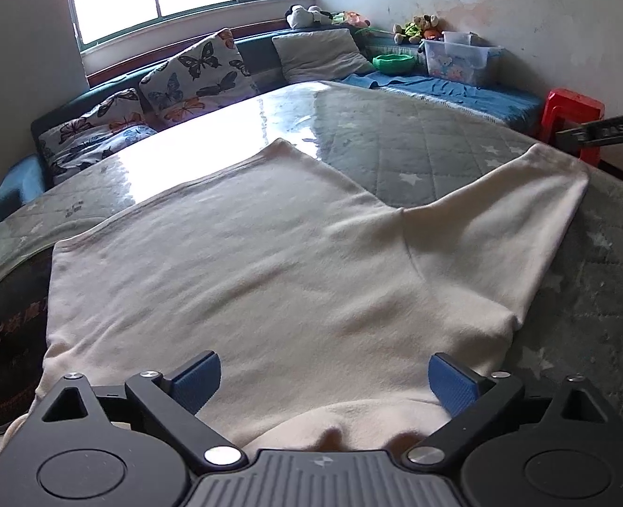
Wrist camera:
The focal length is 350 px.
In this picture, how far from the camera is the surface at 473,63 in m? Return JSON.
Answer: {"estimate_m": 1.63}
What depth would a depth sensor at the camera report for the surface at 143,64 in m? Return JSON.
Answer: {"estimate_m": 1.93}
From where the camera stands, is the surface at 57,143 or the surface at 586,174 closer? Return JSON.
Answer: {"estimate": "surface at 586,174"}
What is the Euclidean distance between the surface at 143,64 and the surface at 201,100 in m? Return JSON.
Answer: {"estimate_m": 0.69}
Estimate the distance from the camera to the surface at 248,128. Give it in m. Return JSON.
Answer: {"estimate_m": 0.48}
